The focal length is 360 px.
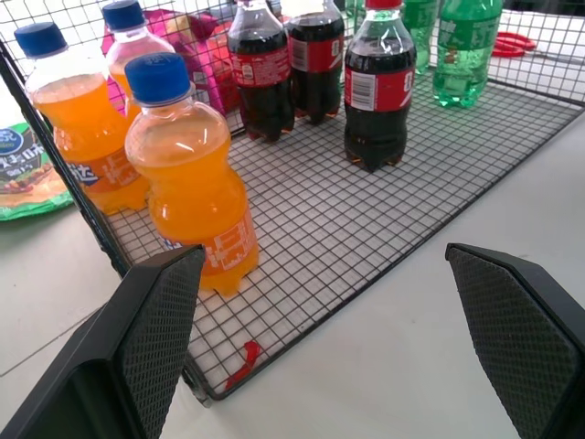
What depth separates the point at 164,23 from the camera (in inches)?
16.64

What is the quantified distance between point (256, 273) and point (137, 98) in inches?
5.94

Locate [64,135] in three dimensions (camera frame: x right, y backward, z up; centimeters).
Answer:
(-17.9, -28.2, 6.8)

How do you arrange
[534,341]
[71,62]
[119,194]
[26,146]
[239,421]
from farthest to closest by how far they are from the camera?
[26,146], [119,194], [71,62], [239,421], [534,341]

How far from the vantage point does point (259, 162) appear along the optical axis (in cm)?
38.6

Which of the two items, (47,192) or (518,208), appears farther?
(47,192)

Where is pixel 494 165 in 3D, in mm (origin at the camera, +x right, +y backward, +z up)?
(195, -341, 54)

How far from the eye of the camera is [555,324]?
63 mm

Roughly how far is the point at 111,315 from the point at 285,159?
1.080 ft

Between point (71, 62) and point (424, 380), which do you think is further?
point (71, 62)

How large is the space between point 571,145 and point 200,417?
0.41m

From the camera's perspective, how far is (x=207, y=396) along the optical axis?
0.21 meters

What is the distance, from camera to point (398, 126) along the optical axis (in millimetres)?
323

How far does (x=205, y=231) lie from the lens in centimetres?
21.4

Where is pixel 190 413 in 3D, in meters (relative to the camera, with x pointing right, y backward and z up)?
(-0.056, -0.202, -0.109)

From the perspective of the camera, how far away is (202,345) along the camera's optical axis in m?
0.23

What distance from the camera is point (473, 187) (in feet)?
1.05

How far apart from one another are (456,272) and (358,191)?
0.24 m

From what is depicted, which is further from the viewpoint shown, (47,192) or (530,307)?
(47,192)

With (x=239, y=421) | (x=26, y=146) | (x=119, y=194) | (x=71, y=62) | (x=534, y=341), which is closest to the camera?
(x=534, y=341)

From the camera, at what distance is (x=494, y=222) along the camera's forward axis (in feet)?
0.94

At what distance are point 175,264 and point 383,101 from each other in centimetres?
26.5

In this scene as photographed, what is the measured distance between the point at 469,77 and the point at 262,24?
0.24 meters
